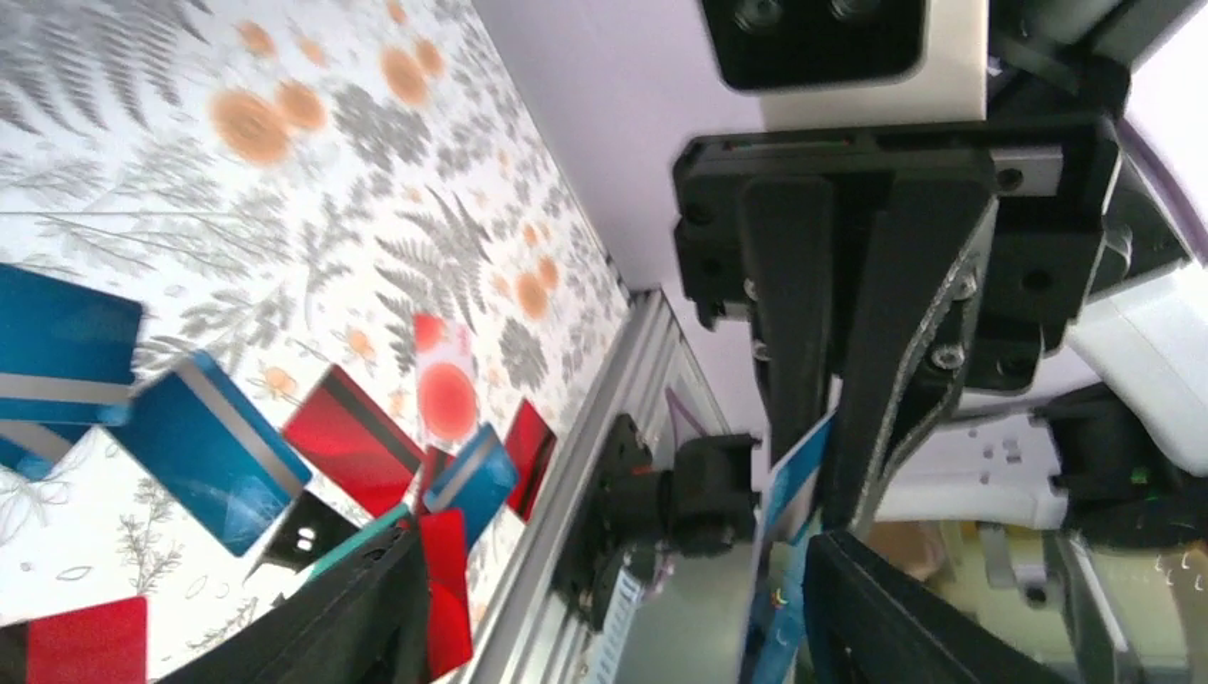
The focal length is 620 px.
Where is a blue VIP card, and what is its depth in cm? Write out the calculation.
Position in the image: (69, 328)
Endpoints: (67, 422), (72, 283)
Apparent size = √((72 − 67)² + (422 − 283)²) = 139 px
Physical size ≈ 5.6 cm
Distance from the camera = focal length × physical size ÷ apparent size = 620 × 5.6 ÷ 139 = 25.0 cm
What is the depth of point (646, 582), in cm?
59.0
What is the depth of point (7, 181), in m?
0.239
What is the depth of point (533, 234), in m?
0.559
